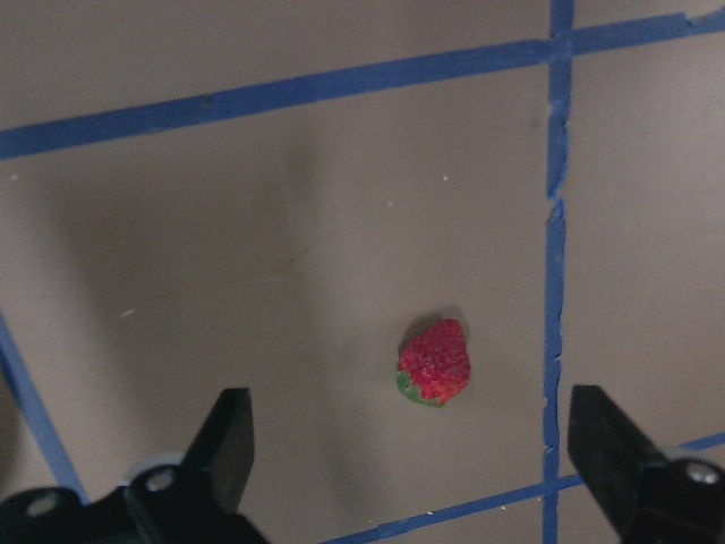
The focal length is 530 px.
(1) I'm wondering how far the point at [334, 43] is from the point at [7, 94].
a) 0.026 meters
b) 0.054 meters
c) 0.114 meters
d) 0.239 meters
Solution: c)
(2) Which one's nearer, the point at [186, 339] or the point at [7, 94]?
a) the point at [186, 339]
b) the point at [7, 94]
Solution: b)
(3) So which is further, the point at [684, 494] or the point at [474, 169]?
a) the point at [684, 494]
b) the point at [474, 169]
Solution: b)
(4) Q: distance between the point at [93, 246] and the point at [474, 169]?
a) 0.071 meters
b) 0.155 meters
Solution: b)
